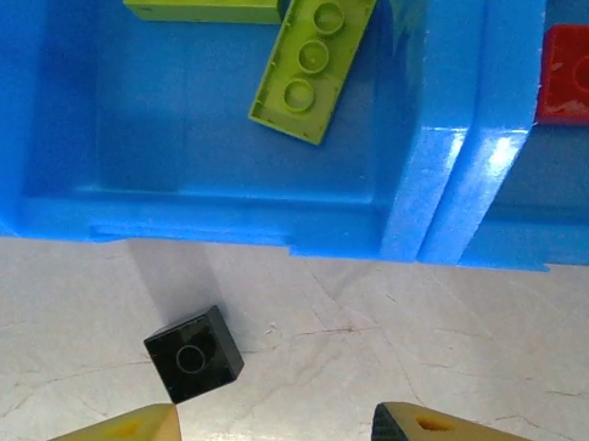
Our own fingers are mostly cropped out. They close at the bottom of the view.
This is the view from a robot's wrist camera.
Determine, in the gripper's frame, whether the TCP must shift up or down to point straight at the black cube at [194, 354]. It's down.
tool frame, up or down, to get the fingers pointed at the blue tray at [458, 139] Go up.
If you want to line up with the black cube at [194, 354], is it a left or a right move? Left.
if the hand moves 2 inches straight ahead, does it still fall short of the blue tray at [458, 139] No.
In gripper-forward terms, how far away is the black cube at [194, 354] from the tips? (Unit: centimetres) Looks like 9.7 centimetres.
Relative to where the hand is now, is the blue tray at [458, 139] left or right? My answer: right.
